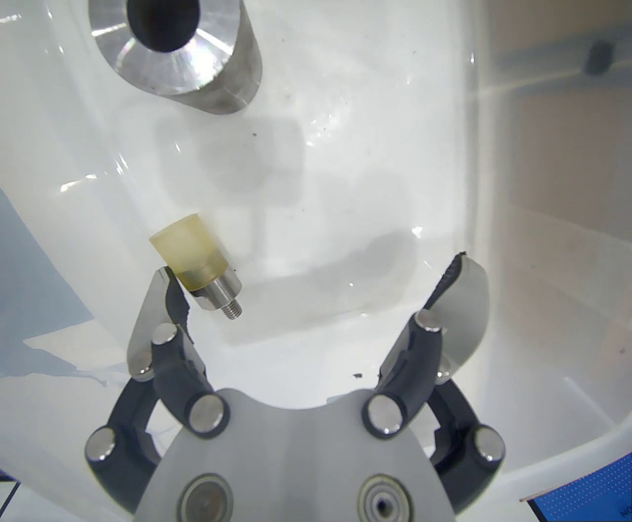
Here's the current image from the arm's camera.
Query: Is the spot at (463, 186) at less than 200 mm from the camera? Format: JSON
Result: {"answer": true}
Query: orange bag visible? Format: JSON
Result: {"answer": false}
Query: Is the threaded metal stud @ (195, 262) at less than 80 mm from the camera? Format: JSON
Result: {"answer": false}
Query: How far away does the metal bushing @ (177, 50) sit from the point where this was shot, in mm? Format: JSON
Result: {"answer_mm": 54}
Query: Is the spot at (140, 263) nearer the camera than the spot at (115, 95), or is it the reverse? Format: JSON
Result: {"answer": "spot at (115, 95)"}
